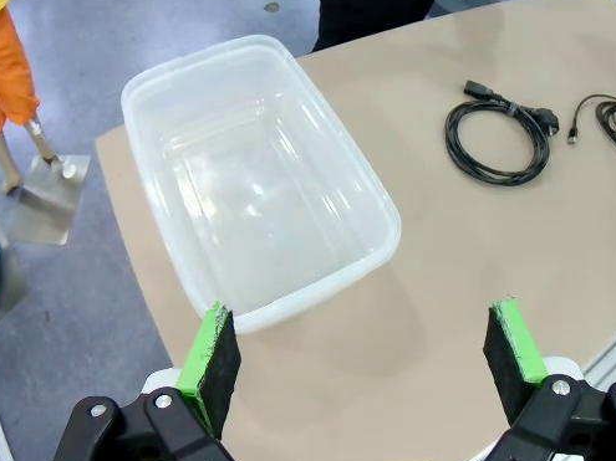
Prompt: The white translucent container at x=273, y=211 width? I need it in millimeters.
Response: 212

